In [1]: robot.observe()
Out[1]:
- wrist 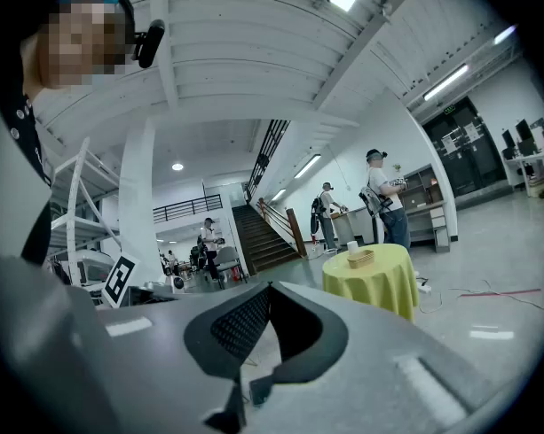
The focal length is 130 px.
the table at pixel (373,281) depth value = 0.52 meters
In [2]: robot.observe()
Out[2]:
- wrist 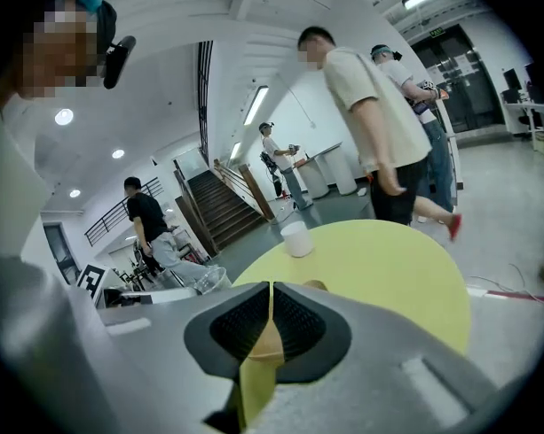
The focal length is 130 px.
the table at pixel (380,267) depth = 0.22 meters
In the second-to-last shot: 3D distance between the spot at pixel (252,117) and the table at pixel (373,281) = 2.05 meters
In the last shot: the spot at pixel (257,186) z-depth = 2.62 meters
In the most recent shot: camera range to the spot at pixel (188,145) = 5.80 meters
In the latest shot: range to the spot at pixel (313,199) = 2.49 meters
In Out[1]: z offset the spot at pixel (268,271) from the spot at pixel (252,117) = 1.25 meters
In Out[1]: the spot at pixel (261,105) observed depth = 1.38 meters
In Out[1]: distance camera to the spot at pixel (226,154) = 6.91 meters
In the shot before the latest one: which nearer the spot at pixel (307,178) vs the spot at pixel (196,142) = The spot at pixel (307,178)
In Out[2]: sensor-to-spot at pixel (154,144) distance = 4.58 meters
